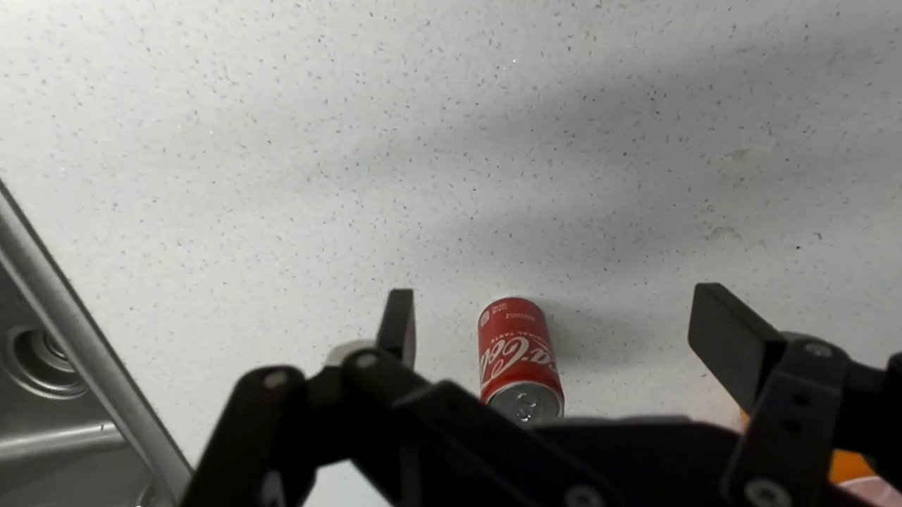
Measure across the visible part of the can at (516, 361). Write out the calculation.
True size ~ 5.4 cm
Edge pixels: (480, 370), (553, 352)
Apparent size = sqrt((553 - 480)**2 + (370 - 352)**2) = 75 px
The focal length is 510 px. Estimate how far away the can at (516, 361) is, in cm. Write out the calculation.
Depth = focal length * true size / apparent size = 510 * 5.4 / 75 = 36.7 cm
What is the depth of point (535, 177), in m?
0.377
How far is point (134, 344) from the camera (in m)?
0.453
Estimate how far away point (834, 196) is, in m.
0.380
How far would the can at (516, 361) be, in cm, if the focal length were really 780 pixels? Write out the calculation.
Depth = focal length * true size / apparent size = 780 * 5.4 / 75 = 56.2 cm
